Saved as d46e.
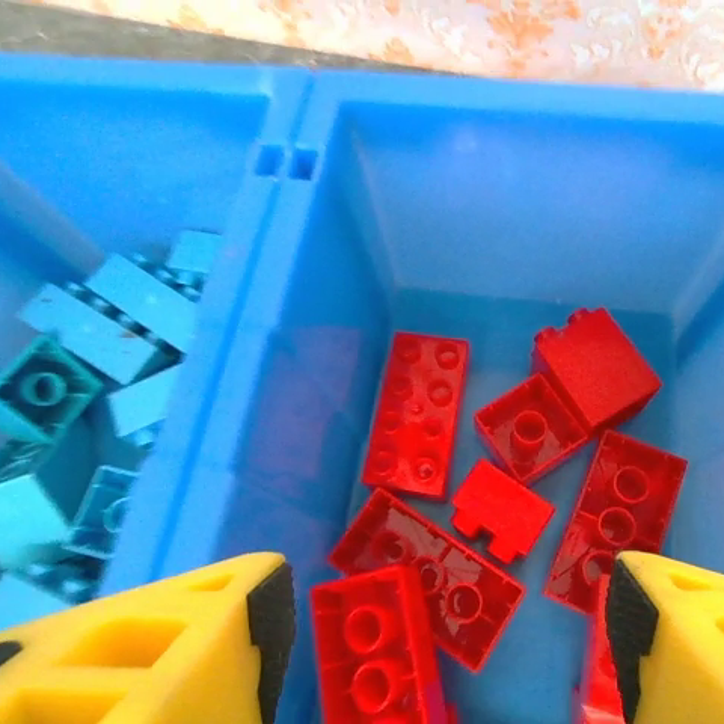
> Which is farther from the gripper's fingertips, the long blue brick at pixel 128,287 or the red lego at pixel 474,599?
the long blue brick
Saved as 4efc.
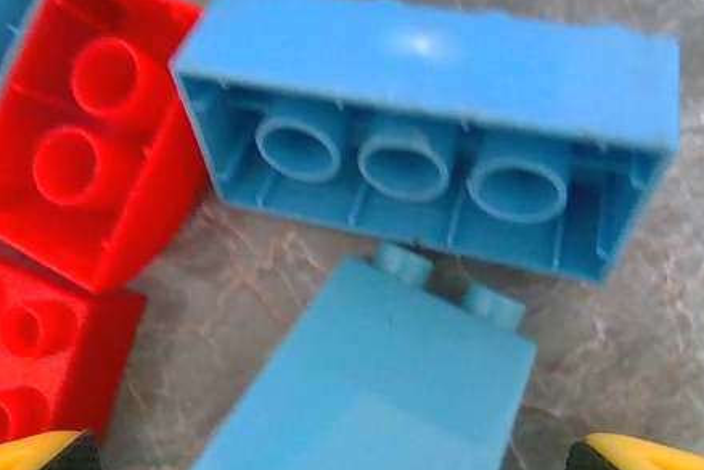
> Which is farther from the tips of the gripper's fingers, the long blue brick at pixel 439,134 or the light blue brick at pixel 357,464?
the long blue brick
